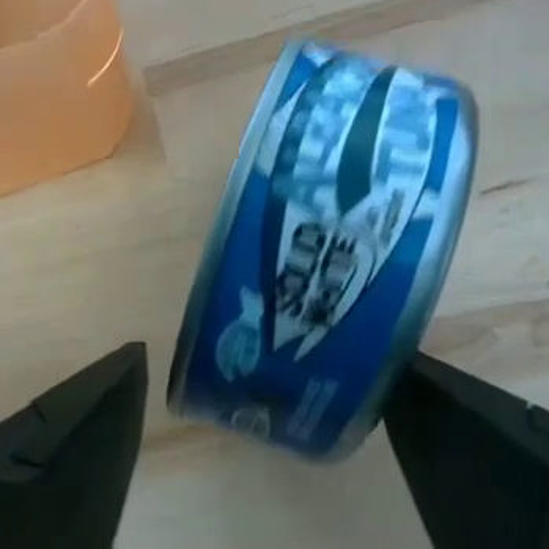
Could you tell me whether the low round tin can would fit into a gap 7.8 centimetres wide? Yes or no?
Yes
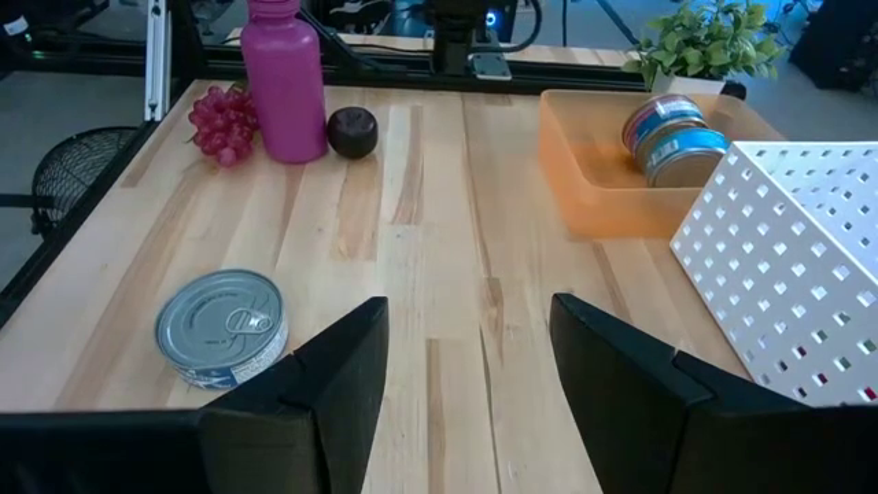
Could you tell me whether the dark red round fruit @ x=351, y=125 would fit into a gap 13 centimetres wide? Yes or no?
Yes
